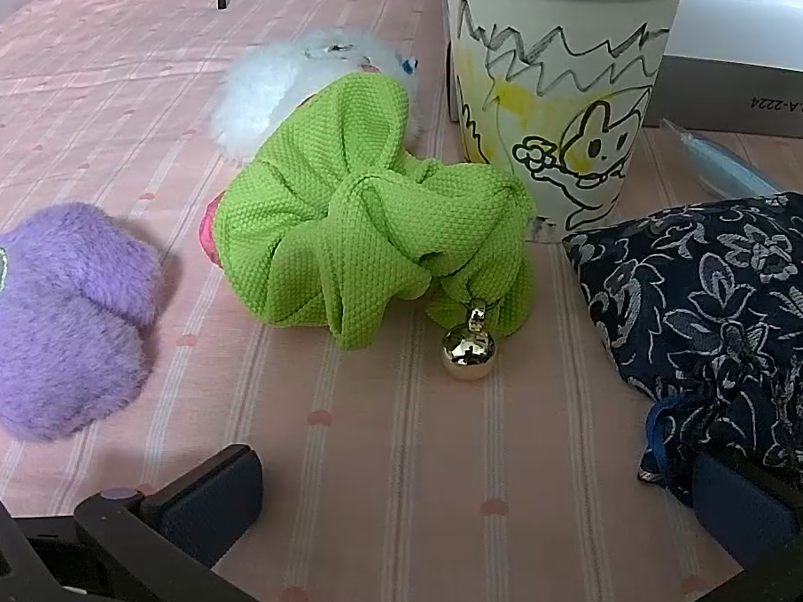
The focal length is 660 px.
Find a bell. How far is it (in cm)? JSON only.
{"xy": [468, 349], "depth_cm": 16.6}
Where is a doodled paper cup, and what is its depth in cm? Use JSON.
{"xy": [557, 18], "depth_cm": 15.9}
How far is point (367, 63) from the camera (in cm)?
23.1
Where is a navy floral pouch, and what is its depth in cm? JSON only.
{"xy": [705, 298], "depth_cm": 16.0}
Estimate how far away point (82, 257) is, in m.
0.162
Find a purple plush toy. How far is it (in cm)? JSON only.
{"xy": [44, 309], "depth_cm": 14.4}
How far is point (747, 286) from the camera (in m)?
0.158
